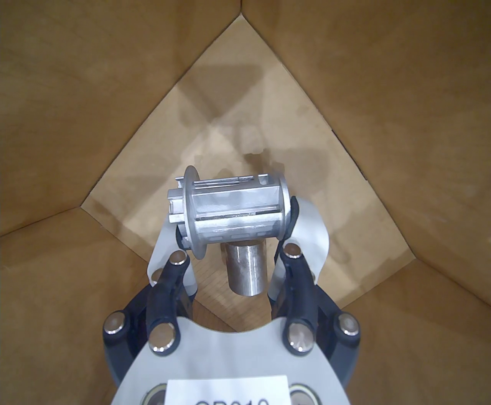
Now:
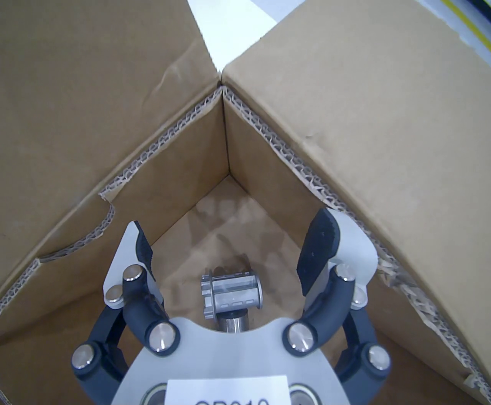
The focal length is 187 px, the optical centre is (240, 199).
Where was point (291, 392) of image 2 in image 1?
on the gripper
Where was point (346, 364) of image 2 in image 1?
on the gripper
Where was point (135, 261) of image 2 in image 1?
moved
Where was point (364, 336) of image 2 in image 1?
on the gripper
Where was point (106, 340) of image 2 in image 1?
on the gripper
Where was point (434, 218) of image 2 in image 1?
out of view
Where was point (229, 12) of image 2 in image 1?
out of view
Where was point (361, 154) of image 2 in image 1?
out of view
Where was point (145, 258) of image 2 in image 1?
on the gripper
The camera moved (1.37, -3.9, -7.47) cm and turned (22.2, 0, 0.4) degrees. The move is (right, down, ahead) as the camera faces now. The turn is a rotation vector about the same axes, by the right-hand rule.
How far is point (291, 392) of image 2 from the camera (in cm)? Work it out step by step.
Match in image 1: it moves with the camera, so can't triangulate
Depth by eye ≈ 4.7 cm
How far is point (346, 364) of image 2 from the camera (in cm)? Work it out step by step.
Match in image 1: it moves with the camera, so can't triangulate
Depth by eye ≈ 6.4 cm
